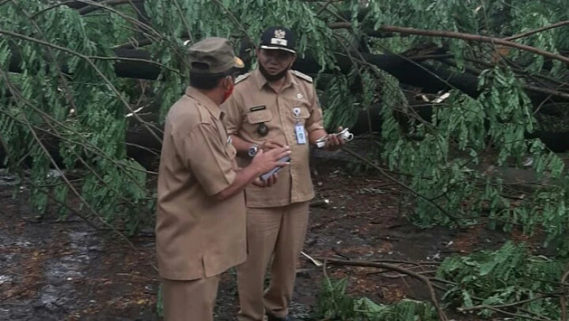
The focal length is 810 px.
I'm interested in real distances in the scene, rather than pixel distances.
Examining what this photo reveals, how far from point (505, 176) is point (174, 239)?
466cm

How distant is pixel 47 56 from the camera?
15.7ft

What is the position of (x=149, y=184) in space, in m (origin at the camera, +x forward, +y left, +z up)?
(6.31, 1.05, -0.19)

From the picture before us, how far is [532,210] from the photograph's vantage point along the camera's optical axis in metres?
5.57

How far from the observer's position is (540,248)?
592 centimetres

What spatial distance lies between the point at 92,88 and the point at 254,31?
1.03m

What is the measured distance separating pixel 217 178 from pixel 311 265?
2505 millimetres

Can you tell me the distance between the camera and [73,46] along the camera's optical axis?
4703mm

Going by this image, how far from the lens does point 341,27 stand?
5762 millimetres

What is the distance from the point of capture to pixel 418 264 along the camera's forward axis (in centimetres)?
537

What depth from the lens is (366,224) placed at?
21.6 feet

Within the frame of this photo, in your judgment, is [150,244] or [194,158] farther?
[150,244]

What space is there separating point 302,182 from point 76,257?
2.37 m

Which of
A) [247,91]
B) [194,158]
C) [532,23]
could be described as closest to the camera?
[194,158]

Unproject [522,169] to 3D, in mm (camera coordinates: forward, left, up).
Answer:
(7039, -2071, -79)

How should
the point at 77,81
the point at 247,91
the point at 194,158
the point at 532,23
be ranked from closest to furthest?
the point at 194,158 → the point at 247,91 → the point at 77,81 → the point at 532,23

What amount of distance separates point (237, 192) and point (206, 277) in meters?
0.37

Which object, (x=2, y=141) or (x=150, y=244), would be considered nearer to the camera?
(x=2, y=141)

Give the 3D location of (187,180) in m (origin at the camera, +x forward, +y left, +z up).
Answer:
(3.24, 0.39, -0.08)

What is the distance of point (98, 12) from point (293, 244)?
203 centimetres

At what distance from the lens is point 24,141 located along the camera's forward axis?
489cm

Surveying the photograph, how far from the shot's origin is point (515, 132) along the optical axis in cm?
546
